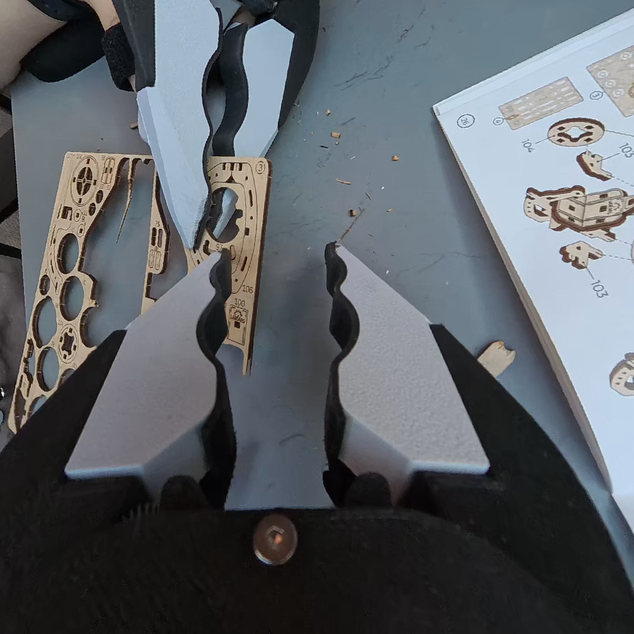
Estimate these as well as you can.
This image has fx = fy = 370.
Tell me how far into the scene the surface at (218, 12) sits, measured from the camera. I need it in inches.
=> About 4.9 in from the camera.
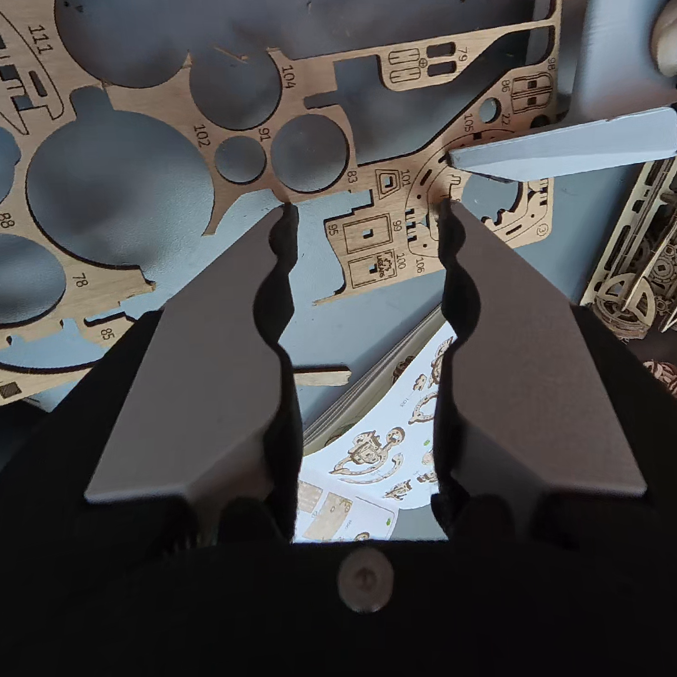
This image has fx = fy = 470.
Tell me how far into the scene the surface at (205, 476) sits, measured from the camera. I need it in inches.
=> About 2.8 in from the camera.
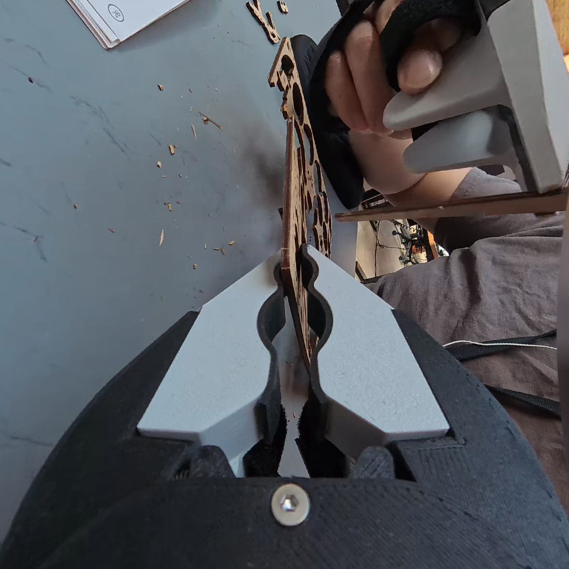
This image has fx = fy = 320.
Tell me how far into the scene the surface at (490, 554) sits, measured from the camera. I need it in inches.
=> About 1.7 in from the camera.
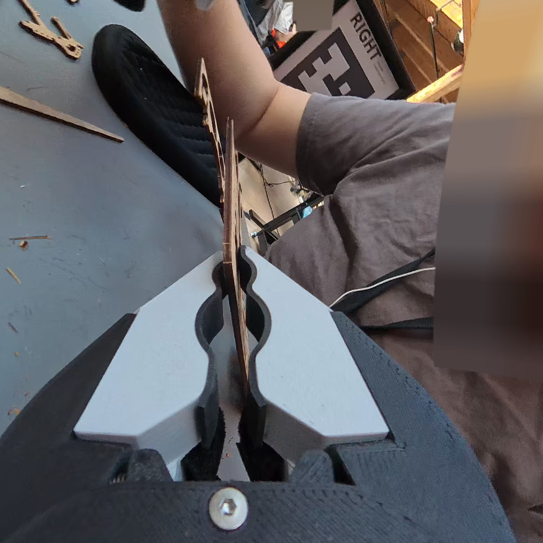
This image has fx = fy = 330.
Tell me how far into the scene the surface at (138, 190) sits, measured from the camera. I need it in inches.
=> About 8.7 in from the camera.
